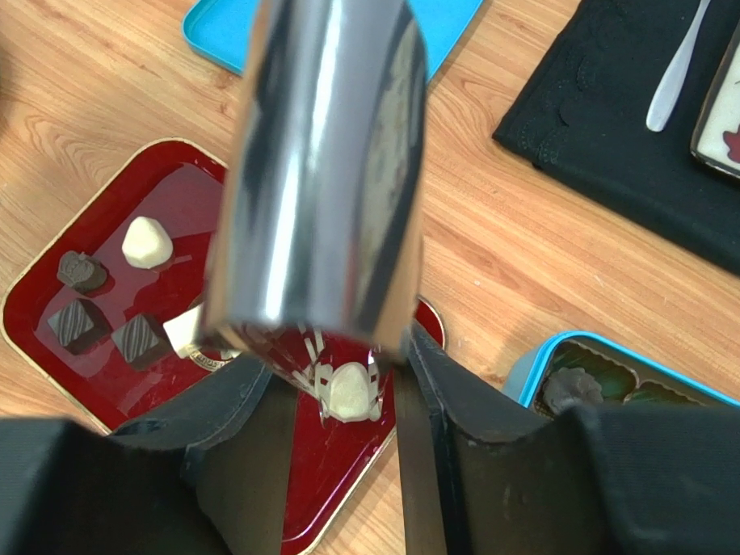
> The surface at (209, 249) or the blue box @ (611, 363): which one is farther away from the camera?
It would be the surface at (209, 249).
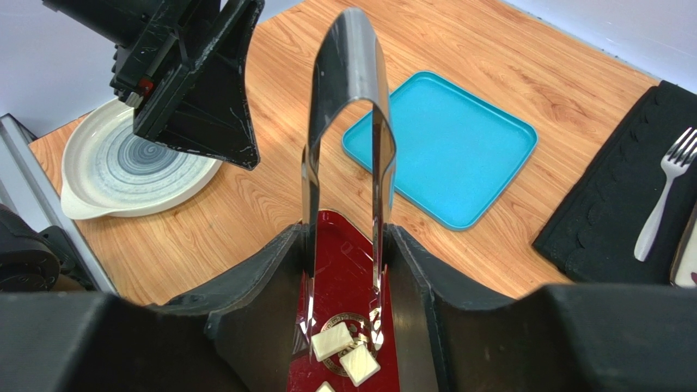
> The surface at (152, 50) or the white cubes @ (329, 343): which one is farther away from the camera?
It would be the white cubes @ (329, 343).
